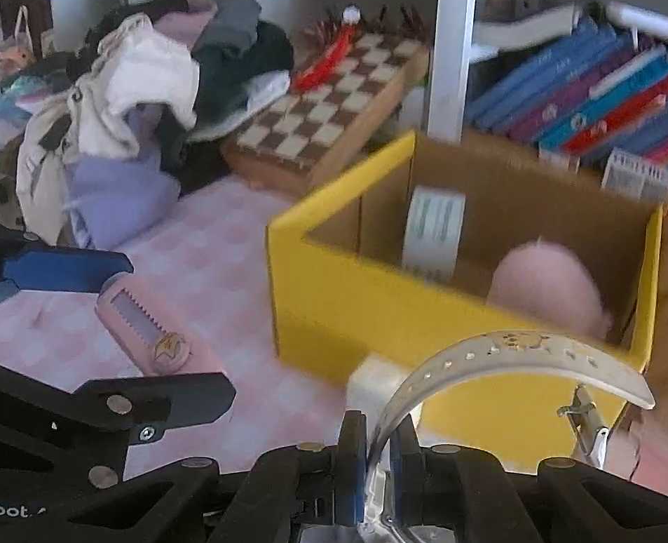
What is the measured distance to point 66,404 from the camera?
0.11m

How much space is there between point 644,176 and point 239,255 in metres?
0.46

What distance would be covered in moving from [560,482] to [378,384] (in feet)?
0.77

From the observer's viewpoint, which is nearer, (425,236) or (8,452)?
(8,452)

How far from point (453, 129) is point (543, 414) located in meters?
0.44

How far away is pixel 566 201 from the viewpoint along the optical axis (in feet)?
1.37

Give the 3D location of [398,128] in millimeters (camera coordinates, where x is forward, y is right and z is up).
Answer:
(749, 93, 211)

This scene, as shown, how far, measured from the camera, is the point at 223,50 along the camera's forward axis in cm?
66.6

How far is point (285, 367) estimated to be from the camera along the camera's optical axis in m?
0.39

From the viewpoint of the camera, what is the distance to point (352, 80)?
2.098 feet

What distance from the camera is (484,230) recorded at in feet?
1.56

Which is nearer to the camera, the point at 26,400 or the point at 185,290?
the point at 26,400

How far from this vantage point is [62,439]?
112 mm

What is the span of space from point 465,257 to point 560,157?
23.1cm

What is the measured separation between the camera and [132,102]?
21.07 inches

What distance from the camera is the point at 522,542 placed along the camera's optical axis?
0.197 feet

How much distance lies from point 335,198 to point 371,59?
14.11 inches

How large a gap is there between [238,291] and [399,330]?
0.664 ft

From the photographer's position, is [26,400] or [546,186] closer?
[26,400]

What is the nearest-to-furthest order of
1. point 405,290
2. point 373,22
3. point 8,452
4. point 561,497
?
point 561,497, point 8,452, point 405,290, point 373,22

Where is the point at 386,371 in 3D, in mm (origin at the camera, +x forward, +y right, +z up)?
(317, 32, -61)

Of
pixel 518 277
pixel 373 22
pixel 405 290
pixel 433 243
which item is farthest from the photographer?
pixel 373 22

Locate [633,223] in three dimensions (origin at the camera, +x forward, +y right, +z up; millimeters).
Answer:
(388, 249, 43)
